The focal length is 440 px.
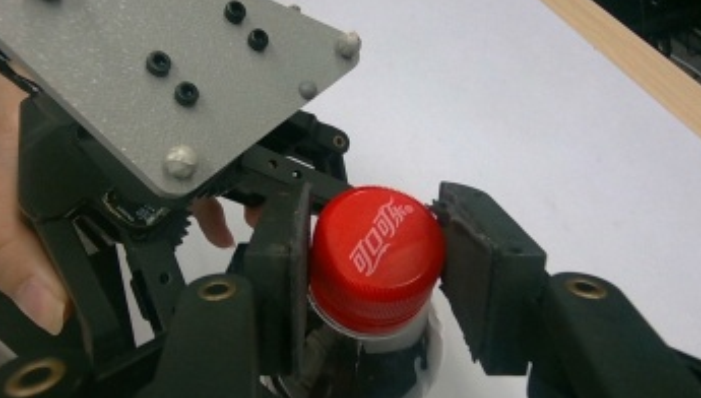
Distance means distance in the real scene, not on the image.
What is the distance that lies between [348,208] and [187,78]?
0.04 metres

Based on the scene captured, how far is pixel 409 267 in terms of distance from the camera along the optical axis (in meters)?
0.09

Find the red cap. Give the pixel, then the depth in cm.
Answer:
(374, 256), 8.7 cm

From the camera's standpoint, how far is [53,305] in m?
0.12

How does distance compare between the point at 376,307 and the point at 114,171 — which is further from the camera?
the point at 114,171

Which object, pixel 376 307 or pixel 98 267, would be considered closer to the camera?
pixel 376 307

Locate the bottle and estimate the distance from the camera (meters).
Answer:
[352, 376], 0.129 meters

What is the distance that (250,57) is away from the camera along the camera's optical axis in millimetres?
94

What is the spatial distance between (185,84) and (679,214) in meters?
0.40

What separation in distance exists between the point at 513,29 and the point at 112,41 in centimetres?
47.9

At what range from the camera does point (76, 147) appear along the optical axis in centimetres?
11.2

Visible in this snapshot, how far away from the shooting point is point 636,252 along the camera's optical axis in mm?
336

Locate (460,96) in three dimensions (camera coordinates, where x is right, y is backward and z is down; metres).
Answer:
(0.102, -0.414, -0.096)

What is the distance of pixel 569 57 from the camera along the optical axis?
46.0cm

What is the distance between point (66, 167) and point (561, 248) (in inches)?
12.68

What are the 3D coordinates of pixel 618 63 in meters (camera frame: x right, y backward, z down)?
(0.292, -0.487, -0.148)

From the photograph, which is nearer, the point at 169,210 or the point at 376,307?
the point at 376,307

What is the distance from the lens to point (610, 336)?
60mm

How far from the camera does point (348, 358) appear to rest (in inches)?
5.04
